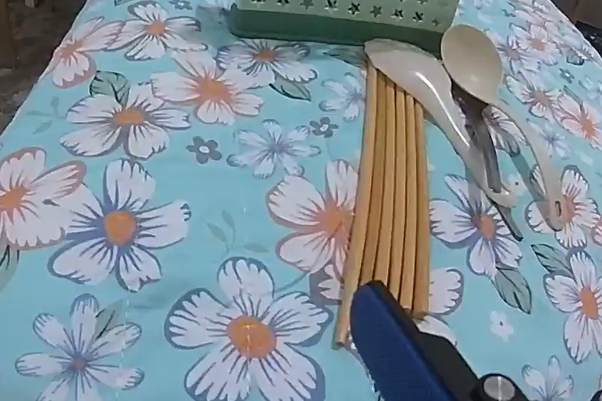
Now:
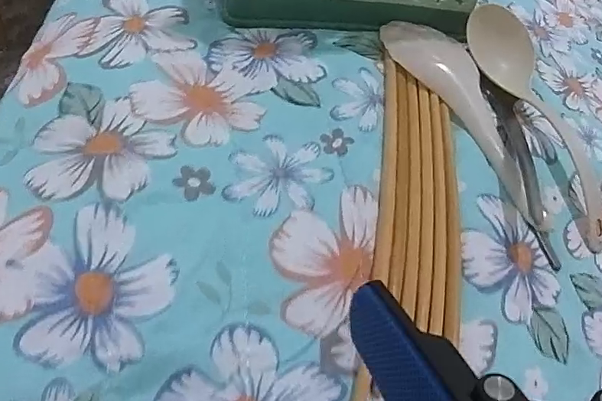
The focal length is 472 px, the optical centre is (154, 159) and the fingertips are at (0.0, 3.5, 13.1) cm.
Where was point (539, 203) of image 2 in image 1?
[502, 185]
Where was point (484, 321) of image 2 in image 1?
[451, 269]
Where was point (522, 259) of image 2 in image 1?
[485, 227]
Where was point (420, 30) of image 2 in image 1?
[400, 46]
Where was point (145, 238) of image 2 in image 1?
[163, 188]
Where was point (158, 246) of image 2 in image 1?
[174, 194]
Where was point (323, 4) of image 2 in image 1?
[316, 21]
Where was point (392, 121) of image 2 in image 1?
[372, 114]
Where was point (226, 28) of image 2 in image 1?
[232, 37]
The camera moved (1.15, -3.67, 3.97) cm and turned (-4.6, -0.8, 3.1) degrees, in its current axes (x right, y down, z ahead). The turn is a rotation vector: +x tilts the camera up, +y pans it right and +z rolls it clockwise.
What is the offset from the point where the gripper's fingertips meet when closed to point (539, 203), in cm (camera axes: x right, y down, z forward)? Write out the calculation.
Match in image 1: (502, 185)
Lens distortion: too large to triangulate
Depth by eye ≈ 18.0 cm
Right of the camera ≈ 19.6 cm
Down from the camera ≈ 2.2 cm
Offset = (right, down, depth) - fingertips = (19.6, 2.2, 18.0) - (0.0, 3.5, 13.1) = (19.6, -1.3, 4.9) cm
If I closed now, would that point be between the fingertips? no
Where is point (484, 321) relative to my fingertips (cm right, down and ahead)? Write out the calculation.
Match in image 1: (451, 269)
Lens distortion: too large to triangulate
Depth by eye ≈ 15.1 cm
Right of the camera ≈ 13.6 cm
Down from the camera ≈ 6.7 cm
Offset = (right, down, depth) - fingertips = (13.6, 6.7, 15.1) - (0.0, 3.5, 13.1) = (13.6, 3.2, 2.0) cm
If I closed now, would that point be between the fingertips? no
